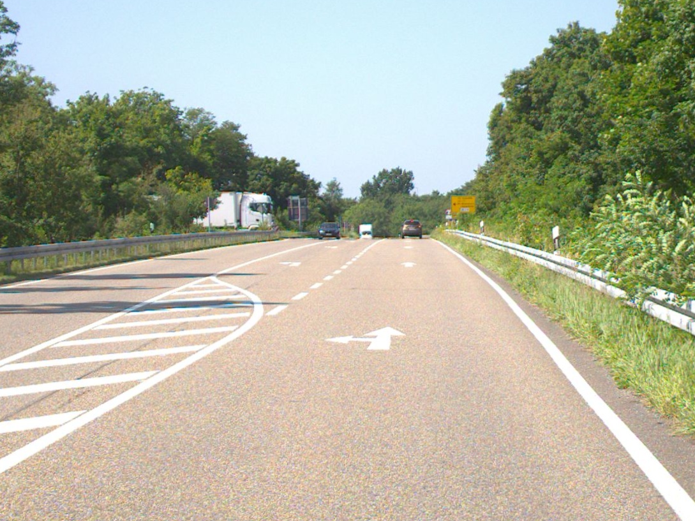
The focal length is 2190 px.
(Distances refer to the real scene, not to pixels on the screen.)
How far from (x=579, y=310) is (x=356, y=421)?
1530 cm

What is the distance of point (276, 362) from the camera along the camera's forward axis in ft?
73.7

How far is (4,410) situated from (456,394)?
390 cm

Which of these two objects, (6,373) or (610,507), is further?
(6,373)

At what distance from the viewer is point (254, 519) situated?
10962mm

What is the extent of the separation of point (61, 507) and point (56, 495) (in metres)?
0.36

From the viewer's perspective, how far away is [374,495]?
1189 cm

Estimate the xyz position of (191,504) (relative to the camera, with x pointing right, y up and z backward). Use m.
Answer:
(-0.82, -1.28, -11.55)

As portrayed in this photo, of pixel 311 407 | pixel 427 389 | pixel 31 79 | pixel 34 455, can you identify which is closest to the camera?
pixel 34 455

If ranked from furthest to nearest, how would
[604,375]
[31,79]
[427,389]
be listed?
1. [31,79]
2. [604,375]
3. [427,389]

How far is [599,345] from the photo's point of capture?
2525cm

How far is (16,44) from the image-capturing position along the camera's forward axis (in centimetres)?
7643

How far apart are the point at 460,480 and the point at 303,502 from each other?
51.8 inches

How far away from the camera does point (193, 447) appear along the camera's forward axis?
47.1ft

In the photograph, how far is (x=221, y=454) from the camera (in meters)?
14.0

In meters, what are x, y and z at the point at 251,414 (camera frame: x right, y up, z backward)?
(-0.74, -1.16, -16.71)

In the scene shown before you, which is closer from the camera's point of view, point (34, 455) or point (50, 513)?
point (50, 513)

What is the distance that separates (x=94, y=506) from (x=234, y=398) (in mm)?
6581

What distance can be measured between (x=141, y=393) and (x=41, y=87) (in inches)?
2379

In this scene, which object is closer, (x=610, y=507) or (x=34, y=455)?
(x=610, y=507)

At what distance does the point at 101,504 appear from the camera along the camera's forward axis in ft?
37.9

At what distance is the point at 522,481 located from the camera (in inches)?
494

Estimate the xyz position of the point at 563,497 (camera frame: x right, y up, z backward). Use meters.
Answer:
(1.17, -1.27, -11.78)
